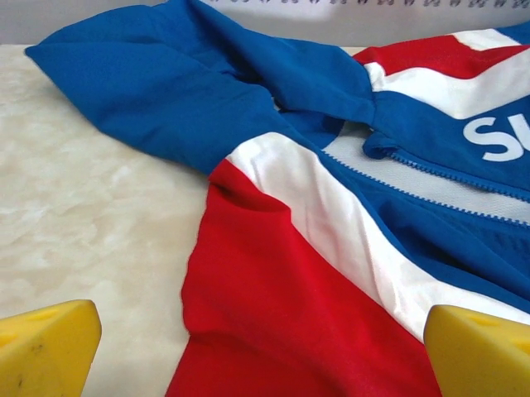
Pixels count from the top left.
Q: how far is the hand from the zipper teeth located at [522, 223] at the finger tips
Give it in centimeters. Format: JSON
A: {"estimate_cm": 17.3}
